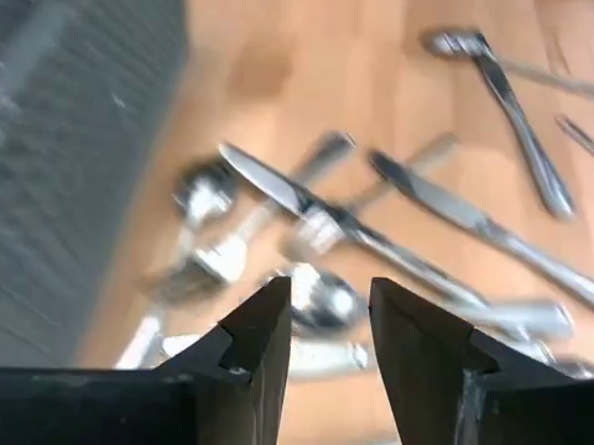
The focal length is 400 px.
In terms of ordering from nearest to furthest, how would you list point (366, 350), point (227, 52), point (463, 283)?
1. point (366, 350)
2. point (463, 283)
3. point (227, 52)

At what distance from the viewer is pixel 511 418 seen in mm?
48

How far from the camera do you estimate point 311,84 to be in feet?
1.10

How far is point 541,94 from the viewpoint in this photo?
0.36 meters

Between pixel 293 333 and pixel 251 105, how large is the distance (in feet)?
0.60

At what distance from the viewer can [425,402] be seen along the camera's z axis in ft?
0.23

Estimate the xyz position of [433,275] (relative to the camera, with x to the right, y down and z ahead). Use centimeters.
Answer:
(8.3, 3.2, 24.8)

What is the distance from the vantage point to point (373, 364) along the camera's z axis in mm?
219

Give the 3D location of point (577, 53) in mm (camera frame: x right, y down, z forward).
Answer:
(270, -163, 396)

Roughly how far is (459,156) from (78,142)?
259 millimetres

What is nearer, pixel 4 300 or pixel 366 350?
pixel 4 300

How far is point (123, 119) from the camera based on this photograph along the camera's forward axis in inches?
9.00

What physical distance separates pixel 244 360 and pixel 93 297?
7.55 inches

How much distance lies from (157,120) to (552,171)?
294 millimetres

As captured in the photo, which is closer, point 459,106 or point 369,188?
point 369,188

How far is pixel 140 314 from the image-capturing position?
22.1cm

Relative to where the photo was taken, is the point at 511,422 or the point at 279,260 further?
the point at 279,260

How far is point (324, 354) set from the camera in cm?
21.7

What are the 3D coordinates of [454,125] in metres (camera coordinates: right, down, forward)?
(0.126, -0.078, 0.327)

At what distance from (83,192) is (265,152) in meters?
0.13

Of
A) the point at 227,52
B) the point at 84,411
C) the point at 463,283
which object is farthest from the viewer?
the point at 227,52

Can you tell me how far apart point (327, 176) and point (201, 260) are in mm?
108

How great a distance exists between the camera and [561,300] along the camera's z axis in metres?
0.25
